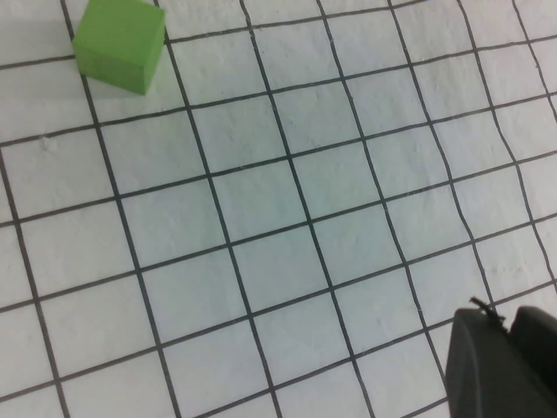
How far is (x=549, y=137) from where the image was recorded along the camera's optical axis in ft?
1.208

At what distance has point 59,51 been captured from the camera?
29.8 centimetres

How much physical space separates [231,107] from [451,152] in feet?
0.486

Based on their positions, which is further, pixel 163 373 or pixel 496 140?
pixel 496 140

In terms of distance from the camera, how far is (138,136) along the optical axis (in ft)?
0.985

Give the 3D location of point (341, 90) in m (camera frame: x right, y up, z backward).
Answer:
(0.040, 0.076, -0.337)

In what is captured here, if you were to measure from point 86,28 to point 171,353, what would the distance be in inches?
6.74

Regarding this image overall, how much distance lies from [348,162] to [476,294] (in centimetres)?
11.7

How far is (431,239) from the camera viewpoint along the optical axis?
1.082ft

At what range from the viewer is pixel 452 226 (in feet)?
1.100

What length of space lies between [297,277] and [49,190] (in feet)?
0.469

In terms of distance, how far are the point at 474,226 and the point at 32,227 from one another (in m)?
0.263

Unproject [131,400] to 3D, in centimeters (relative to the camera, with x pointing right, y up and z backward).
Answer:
(-7.5, -9.8, -27.1)

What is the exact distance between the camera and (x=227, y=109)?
1.036 feet

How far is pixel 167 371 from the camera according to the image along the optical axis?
10.94 inches

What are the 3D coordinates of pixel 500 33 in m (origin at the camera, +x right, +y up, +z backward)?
(0.160, 0.126, -0.377)

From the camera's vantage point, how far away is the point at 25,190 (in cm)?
28.0

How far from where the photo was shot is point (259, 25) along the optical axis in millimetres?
332

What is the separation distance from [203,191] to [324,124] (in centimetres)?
8.8
